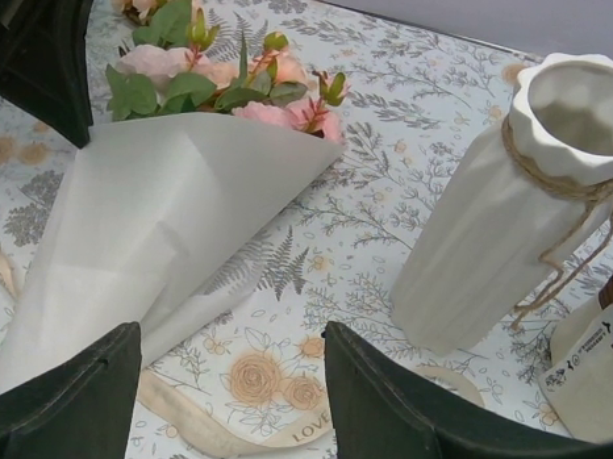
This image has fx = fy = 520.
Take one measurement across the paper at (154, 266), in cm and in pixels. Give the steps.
Real span ≈ 16.7 cm
Edges: (55, 202), (224, 311)
Span in pixels = sqrt((224 - 55)^2 + (311 - 202)^2) = 201 px
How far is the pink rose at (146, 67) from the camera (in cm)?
49.8
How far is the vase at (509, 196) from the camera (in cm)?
26.5
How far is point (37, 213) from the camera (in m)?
0.505
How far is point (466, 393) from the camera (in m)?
0.407
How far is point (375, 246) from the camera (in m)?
0.475
